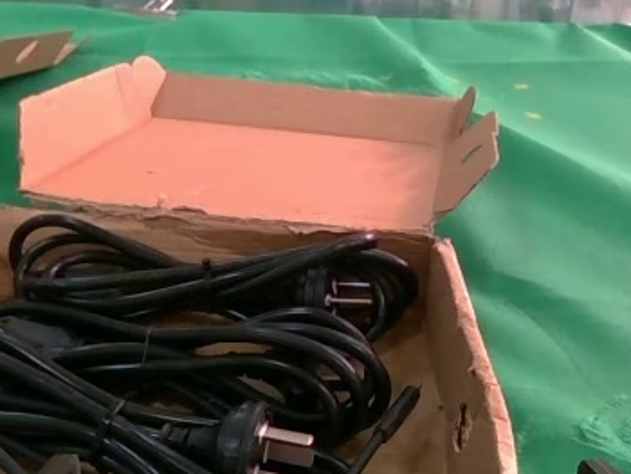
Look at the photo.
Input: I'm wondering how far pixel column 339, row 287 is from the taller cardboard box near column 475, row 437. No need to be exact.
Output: 100 mm
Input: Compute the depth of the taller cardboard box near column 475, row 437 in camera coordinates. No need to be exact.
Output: 258 mm
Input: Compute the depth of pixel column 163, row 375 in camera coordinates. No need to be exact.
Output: 302 mm
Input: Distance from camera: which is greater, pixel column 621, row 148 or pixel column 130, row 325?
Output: pixel column 621, row 148
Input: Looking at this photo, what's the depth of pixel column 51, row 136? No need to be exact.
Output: 420 mm
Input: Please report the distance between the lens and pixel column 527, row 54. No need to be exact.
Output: 642 mm
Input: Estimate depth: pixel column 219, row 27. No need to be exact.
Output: 683 mm
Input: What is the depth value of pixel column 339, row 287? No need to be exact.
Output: 333 mm
